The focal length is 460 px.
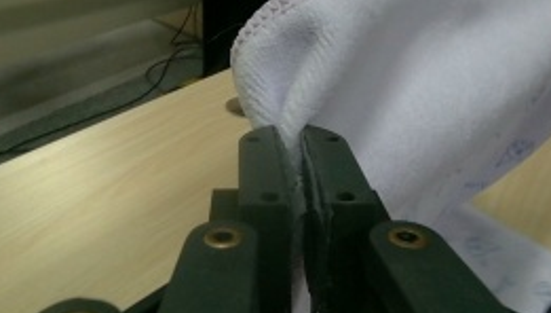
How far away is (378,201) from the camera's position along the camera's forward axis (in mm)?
82

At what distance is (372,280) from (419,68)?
0.398 feet

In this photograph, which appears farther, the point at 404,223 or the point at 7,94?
the point at 7,94

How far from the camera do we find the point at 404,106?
168 mm

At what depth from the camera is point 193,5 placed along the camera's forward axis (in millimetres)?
1948

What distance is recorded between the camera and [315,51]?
13.2 cm

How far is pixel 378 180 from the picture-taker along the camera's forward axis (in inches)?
6.35

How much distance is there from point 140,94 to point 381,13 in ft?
5.787

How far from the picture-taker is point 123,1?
64.90 inches

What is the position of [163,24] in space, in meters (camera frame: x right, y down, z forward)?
(-0.473, -0.556, 1.882)

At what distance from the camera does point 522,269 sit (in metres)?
0.406

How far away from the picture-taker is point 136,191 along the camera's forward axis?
426mm

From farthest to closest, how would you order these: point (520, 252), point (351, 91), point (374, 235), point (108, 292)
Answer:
point (520, 252), point (108, 292), point (351, 91), point (374, 235)

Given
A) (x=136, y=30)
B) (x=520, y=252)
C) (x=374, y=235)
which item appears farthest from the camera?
(x=136, y=30)

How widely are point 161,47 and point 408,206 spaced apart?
6.406 feet

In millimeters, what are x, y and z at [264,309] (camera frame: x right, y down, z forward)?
(-2, 27, 82)

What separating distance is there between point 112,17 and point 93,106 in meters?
0.341

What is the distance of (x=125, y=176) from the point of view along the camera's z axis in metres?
0.440

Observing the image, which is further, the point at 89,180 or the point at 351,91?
the point at 89,180

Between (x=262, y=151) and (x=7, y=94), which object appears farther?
(x=7, y=94)

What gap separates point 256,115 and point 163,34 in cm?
193.2

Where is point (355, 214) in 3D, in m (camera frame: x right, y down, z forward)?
(0.014, 0.010, 0.080)

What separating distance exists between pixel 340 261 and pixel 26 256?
1.143ft
